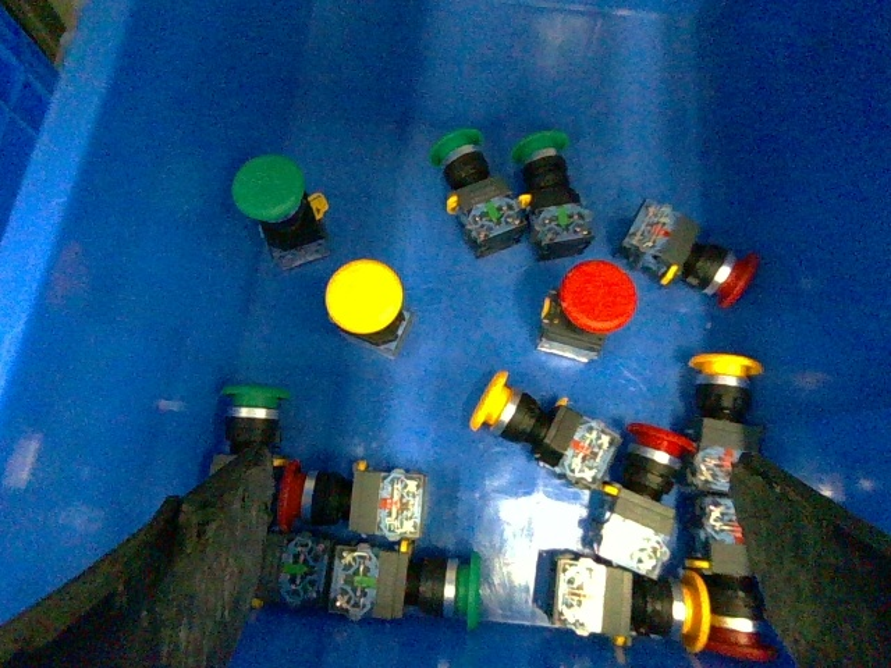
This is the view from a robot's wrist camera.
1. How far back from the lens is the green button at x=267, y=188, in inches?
11.2in
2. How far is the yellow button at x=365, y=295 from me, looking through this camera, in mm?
272mm
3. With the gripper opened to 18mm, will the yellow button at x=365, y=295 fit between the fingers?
No
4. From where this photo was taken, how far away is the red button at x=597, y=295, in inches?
10.8in
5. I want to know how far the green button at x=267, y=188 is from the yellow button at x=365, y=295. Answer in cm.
7.8cm
